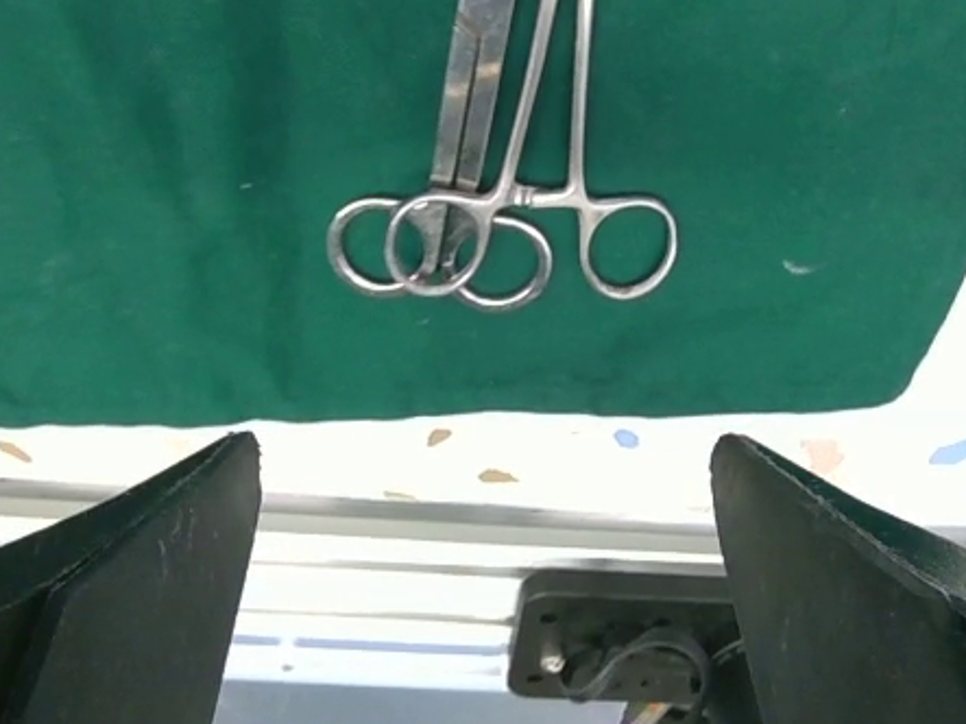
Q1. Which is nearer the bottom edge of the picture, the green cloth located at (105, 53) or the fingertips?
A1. the fingertips

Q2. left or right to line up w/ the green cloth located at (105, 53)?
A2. left

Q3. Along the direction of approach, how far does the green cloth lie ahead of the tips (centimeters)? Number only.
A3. 8.0

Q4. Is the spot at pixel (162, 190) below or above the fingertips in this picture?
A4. above

